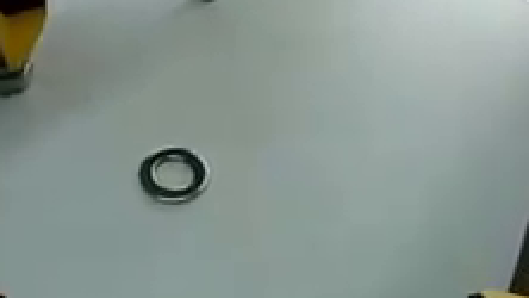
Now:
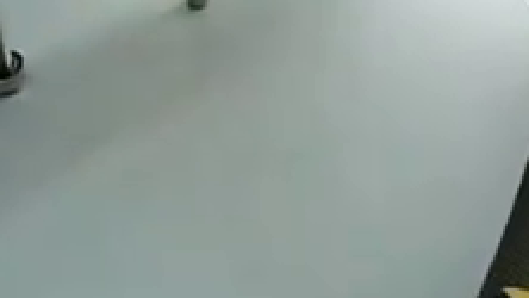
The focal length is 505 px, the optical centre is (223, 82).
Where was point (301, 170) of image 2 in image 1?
[321, 171]
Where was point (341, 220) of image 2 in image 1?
[364, 222]
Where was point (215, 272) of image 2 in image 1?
[241, 280]
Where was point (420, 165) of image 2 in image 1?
[437, 164]
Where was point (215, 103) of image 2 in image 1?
[229, 102]
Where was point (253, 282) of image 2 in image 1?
[280, 288]
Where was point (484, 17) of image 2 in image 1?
[489, 12]
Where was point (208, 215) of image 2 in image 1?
[230, 220]
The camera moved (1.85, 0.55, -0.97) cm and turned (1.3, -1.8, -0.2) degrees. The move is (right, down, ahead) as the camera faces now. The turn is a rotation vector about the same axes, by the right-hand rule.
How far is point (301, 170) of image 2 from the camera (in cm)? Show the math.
Match in image 1: (321, 171)
Lens distortion: small
Corrected for the turn = (321, 171) rotated by (-1.3, 1.8, 0.2) degrees = (338, 184)
Disparity in x = 338 - 301 = 37 px
Pixels from centre = 338 - 223 = 115 px
Depth = (focal length * move right - pixels from centre * move ahead) / disparity = (505 * 1.85 - 115 * (-0.97)) / 37 = (934.25 - (-111.55)) / 37 = 1045.8 / 37 = 28.3 cm
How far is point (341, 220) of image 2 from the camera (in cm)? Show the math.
Match in image 1: (364, 222)
Lens distortion: too large to triangulate
Depth by eye: about 25.2 cm
